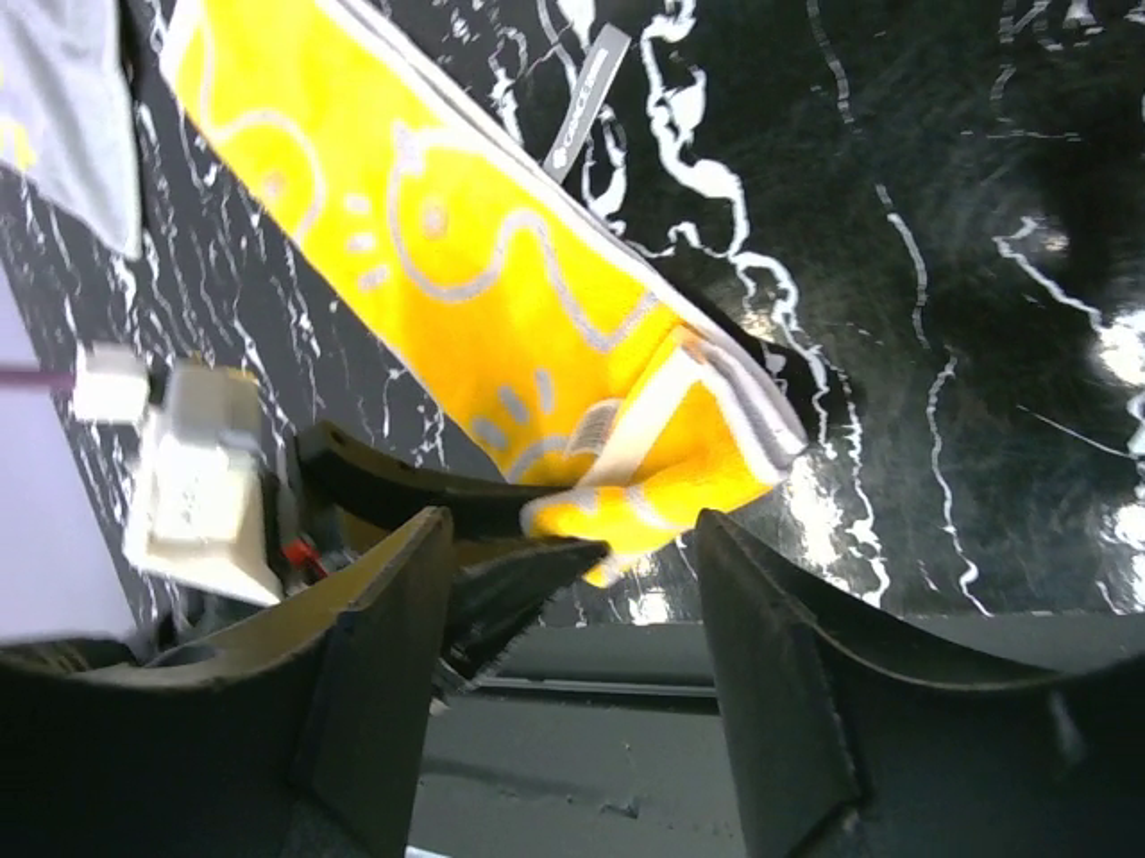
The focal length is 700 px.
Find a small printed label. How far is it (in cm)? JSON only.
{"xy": [594, 428], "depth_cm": 29.2}
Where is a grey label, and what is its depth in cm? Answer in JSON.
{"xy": [602, 63], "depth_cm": 26.6}
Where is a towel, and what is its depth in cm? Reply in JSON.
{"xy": [598, 388], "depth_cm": 29.1}
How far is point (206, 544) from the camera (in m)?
0.20
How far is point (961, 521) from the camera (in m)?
0.23
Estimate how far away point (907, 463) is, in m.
0.24
